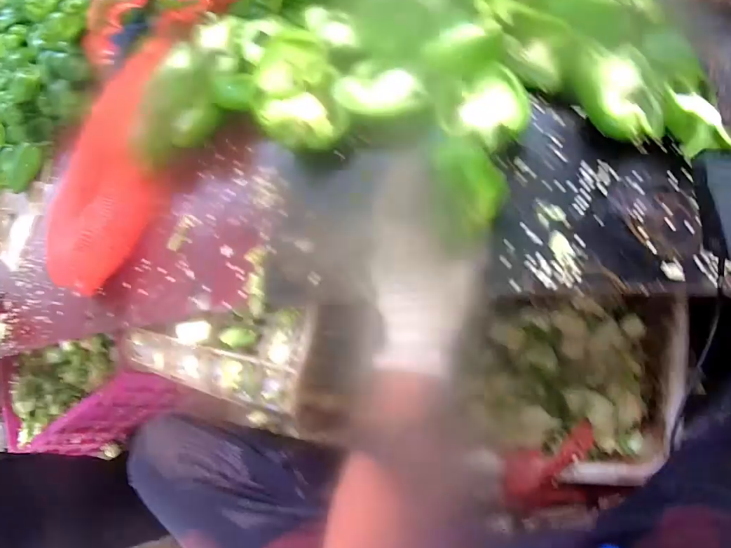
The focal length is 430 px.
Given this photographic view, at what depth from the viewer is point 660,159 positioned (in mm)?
352

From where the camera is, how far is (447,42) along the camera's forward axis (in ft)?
1.24

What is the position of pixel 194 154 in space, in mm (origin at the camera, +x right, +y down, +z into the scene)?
(-218, -157, 507)

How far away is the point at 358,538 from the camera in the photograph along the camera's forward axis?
10.13 inches

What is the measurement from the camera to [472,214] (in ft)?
1.08

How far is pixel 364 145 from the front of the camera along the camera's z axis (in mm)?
453

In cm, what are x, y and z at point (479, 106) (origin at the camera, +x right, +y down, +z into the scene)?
(10.1, -15.8, 36.9)

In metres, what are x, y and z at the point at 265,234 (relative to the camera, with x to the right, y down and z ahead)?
(-0.106, -0.043, 0.452)

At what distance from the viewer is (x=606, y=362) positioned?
47.0 cm

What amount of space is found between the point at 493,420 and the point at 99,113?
67.2 centimetres

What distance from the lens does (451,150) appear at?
0.33m

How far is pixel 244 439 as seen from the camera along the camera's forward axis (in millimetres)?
395

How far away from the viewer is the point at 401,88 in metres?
0.41
